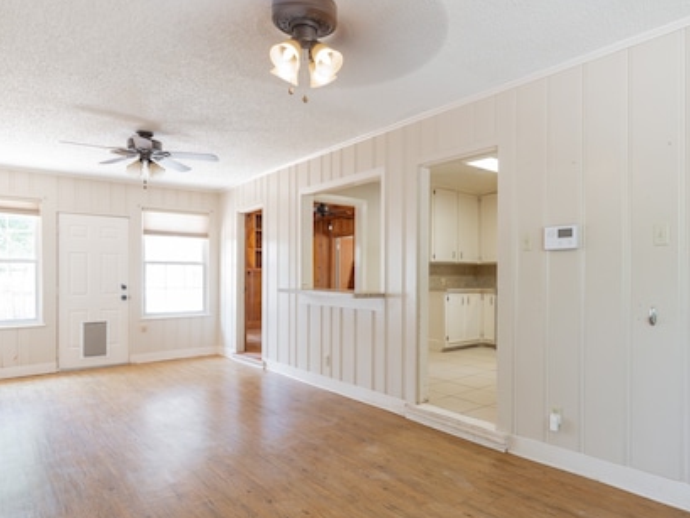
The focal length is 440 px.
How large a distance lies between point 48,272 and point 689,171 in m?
7.23

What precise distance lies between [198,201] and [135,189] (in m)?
0.90

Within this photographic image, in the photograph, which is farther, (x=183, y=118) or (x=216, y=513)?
(x=183, y=118)

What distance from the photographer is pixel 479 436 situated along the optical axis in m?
3.22

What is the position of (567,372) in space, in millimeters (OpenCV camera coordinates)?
(1490, 753, 2748)

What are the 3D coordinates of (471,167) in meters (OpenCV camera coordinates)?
(1.71, -1.20, 5.73)

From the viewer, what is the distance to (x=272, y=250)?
6.13 m

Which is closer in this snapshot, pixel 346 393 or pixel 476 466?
pixel 476 466

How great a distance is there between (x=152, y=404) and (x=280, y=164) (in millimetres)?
3144

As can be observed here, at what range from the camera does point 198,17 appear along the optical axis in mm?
2579

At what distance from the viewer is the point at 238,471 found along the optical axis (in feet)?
9.78

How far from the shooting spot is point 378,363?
4.30 meters

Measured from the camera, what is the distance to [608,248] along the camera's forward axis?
2.58 m

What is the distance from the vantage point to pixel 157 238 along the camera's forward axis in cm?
733

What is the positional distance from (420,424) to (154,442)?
2.13m

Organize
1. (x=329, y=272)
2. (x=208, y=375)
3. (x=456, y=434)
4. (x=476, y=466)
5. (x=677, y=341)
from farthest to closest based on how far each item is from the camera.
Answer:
1. (x=329, y=272)
2. (x=208, y=375)
3. (x=456, y=434)
4. (x=476, y=466)
5. (x=677, y=341)

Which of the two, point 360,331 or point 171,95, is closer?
point 171,95

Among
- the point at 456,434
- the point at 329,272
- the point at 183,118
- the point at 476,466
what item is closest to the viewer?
the point at 476,466

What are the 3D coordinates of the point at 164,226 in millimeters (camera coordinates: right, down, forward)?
(-2782, -488, 7403)

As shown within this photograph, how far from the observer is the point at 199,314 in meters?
7.59

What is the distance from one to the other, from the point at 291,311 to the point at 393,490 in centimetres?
335

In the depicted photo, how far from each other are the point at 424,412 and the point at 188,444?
1899 mm

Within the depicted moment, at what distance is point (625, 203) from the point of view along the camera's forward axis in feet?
8.28
